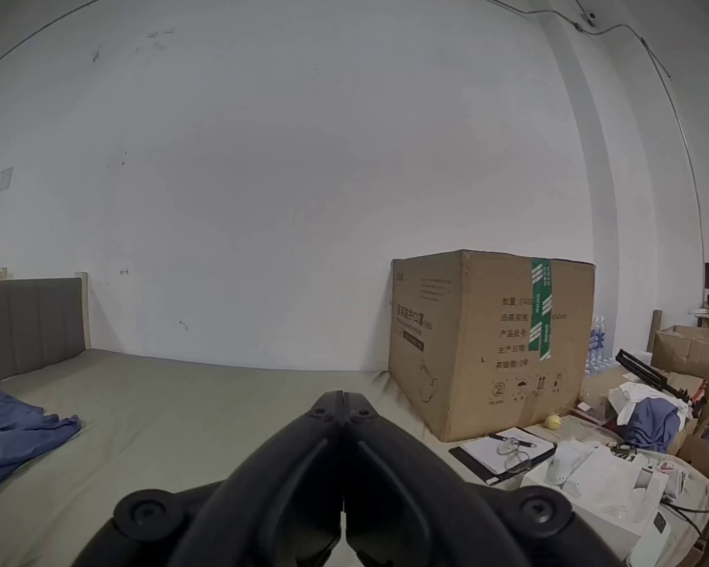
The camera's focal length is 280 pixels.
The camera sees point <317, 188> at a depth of 1167 millimetres.
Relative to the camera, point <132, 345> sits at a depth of 1043 millimetres.
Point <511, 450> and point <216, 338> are 1150 millimetres apart.
